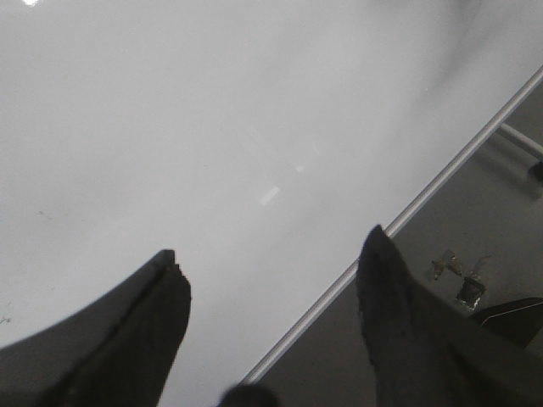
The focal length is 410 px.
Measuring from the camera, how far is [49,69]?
0.871 ft

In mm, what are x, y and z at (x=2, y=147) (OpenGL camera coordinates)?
(-171, 24, -266)

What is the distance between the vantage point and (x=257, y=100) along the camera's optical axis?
341mm

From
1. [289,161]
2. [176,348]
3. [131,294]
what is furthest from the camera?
[289,161]

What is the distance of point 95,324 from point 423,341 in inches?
2.43

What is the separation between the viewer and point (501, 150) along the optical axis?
1227mm

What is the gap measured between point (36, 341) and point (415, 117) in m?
0.414

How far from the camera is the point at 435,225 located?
1171 millimetres

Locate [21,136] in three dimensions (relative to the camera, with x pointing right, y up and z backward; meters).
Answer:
(-0.161, 0.031, -0.269)

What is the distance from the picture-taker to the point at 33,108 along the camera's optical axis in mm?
268

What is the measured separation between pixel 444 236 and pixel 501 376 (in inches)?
46.52

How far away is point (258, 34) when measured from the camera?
32.4cm

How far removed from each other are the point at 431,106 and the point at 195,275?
0.955 feet

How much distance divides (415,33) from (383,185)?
0.492 feet

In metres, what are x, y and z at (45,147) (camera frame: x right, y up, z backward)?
(-0.150, 0.025, -0.278)

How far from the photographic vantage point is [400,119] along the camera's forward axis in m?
0.419

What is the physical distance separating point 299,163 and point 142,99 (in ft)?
0.488

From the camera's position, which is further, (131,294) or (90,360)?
(131,294)

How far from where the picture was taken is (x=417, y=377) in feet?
0.268

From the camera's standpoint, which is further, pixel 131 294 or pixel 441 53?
pixel 441 53

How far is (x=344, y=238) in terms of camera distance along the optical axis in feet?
1.422

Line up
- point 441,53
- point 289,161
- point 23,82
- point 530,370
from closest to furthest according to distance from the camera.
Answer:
point 530,370, point 23,82, point 289,161, point 441,53

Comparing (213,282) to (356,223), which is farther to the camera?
(356,223)
